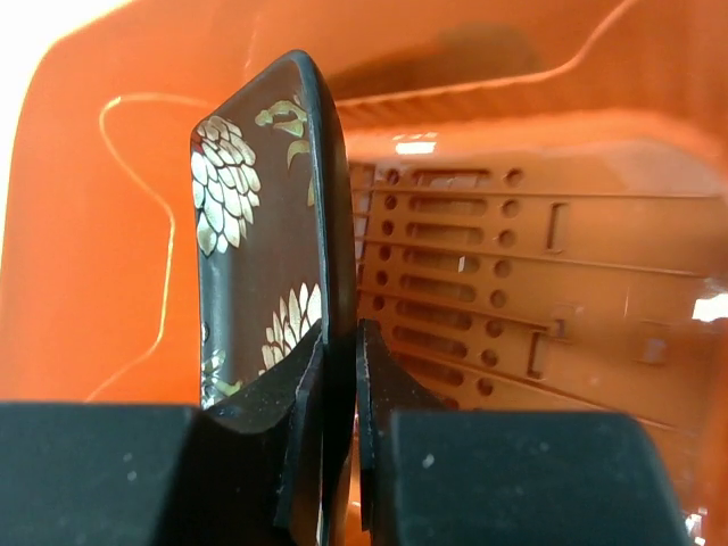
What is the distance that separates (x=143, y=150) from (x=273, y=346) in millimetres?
200

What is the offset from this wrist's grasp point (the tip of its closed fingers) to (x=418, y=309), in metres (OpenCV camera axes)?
(0.038, 0.001, 0.114)

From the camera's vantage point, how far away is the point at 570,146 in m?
0.209

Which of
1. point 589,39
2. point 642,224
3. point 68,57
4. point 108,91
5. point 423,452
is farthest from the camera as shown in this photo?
point 108,91

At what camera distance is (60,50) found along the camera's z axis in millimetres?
234

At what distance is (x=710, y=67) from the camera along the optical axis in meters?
0.139

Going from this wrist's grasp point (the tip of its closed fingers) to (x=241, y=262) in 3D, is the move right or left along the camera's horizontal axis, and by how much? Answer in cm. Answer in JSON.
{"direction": "left", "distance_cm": 5.4}

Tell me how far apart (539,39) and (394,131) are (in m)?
0.121

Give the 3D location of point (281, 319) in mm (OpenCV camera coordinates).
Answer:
(-35, 16, 187)

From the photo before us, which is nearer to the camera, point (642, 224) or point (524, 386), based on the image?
point (642, 224)

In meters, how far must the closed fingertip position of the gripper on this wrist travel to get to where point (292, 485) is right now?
0.079

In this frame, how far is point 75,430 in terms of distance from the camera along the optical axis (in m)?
0.033

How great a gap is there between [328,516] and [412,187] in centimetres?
19.8

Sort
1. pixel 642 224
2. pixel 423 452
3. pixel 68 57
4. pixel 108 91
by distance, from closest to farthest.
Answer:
pixel 423 452 → pixel 642 224 → pixel 68 57 → pixel 108 91

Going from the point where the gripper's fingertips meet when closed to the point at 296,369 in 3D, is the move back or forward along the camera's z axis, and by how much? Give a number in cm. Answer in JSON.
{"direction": "back", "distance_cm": 4.9}

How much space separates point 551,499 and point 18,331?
344 mm

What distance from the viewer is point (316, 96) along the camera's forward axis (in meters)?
0.130

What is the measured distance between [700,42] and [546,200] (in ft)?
0.305

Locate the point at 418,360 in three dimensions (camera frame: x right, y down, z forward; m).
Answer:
(0.032, 0.047, 0.263)

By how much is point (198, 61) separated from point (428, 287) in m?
0.171

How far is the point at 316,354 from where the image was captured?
11.2 centimetres

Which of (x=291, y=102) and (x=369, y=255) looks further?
(x=369, y=255)

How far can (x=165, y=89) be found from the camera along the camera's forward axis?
26.9cm

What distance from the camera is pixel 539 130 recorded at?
8.56 inches

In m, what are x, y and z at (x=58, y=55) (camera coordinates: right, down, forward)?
(-0.165, -0.121, 0.238)

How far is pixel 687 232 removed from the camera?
0.179 metres

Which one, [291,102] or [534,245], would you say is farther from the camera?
[534,245]
